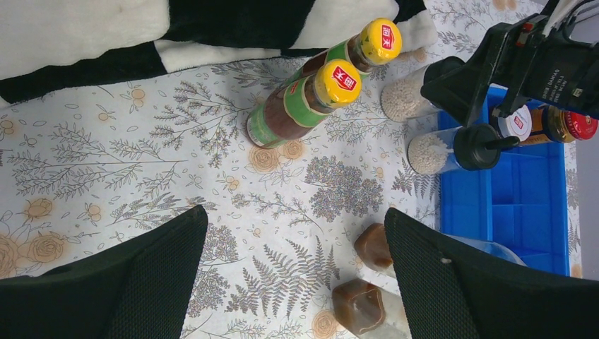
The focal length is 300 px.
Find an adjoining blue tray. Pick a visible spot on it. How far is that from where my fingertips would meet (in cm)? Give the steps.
Where the fingertips would meet: pixel (296, 211), depth ≈ 14.9 cm
Adjoining blue tray: pixel (479, 192), depth ≈ 43.1 cm
Ahead = object depth - fingertip depth = 43.1 - 14.9 = 28.2 cm
Right of the fingertips ≈ 25.7 cm
Down from the fingertips ≈ 0.9 cm
Distance = sqrt(ahead^2 + right^2 + down^2) = sqrt(28.2^2 + 25.7^2 + 0.9^2) = 38.2 cm
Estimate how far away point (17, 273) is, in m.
0.281
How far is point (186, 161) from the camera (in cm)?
34.6
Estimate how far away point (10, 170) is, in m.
0.283
